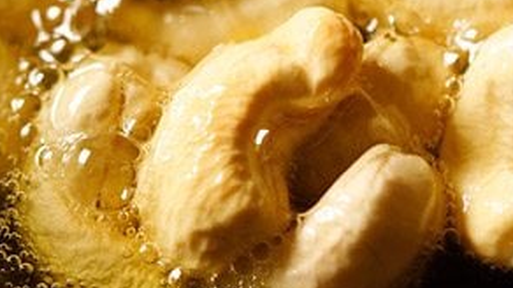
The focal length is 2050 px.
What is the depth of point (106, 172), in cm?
19.1
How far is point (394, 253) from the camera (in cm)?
18.2
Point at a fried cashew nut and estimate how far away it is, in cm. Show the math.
Location: (241, 139)
Opposite edges: (164, 255), (329, 13)
Apparent size = √((329 − 164)² + (255 − 13)²) = 293 px
Physical size ≈ 2.6 cm
Depth = focal length × physical size / apparent size = 2050 × 2.6 / 293 = 18.2 cm
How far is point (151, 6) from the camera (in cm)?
20.3
